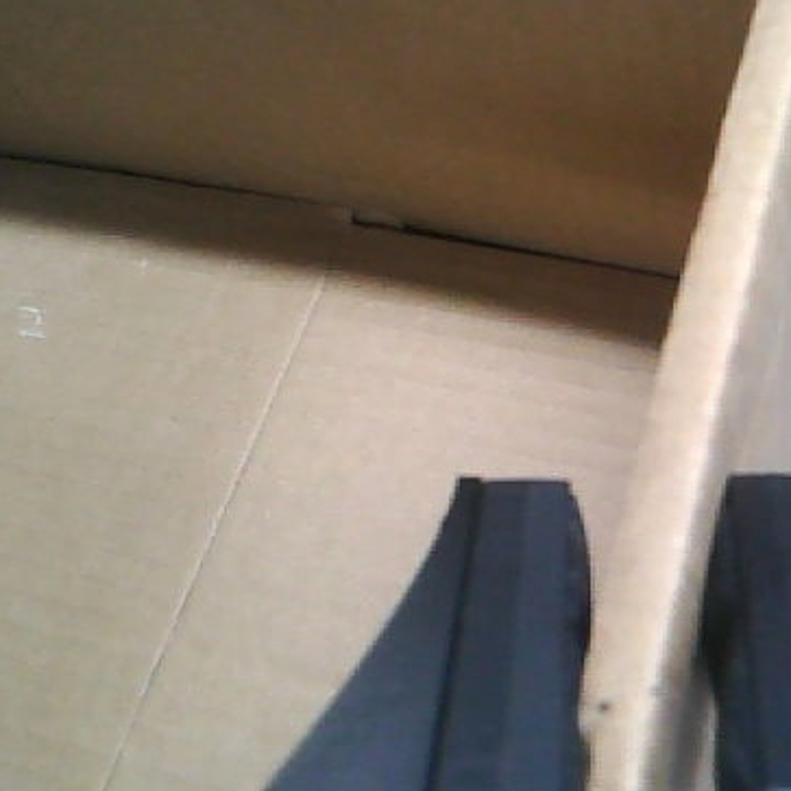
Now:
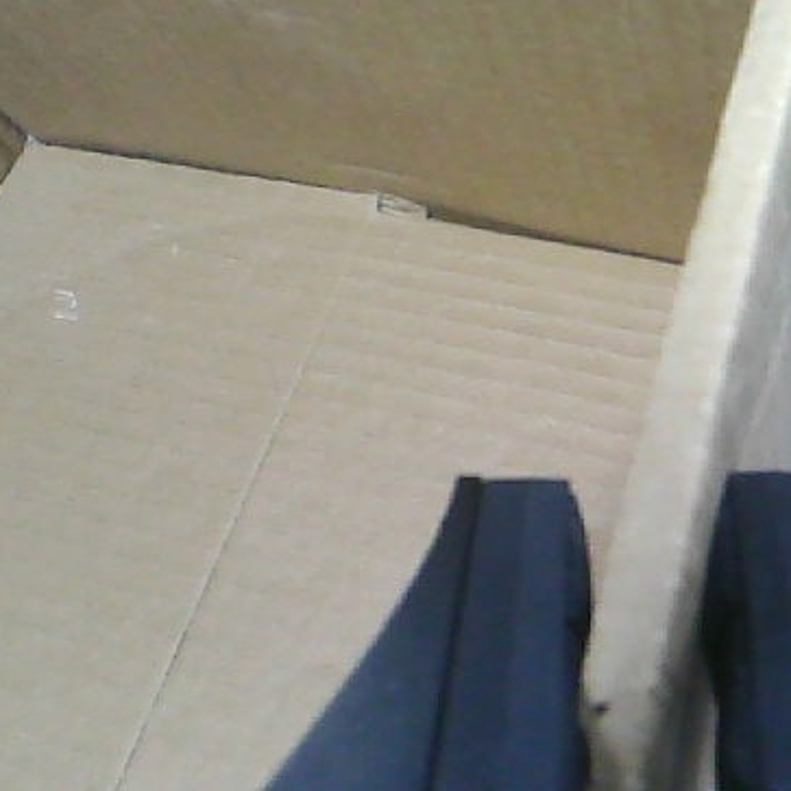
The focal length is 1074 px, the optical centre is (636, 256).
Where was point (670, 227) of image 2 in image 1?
[659, 241]
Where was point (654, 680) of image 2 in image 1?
moved
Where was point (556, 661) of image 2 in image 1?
on the gripper
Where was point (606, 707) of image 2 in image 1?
moved
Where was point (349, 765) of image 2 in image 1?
on the gripper
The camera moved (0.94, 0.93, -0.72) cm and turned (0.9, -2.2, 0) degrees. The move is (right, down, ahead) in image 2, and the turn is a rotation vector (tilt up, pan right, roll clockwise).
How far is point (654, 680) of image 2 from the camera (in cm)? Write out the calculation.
Match in image 1: it moved, so can't triangulate
Estimated depth: about 8.2 cm
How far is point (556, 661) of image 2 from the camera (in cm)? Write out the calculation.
Match in image 1: it moves with the camera, so can't triangulate
Estimated depth: about 7.9 cm
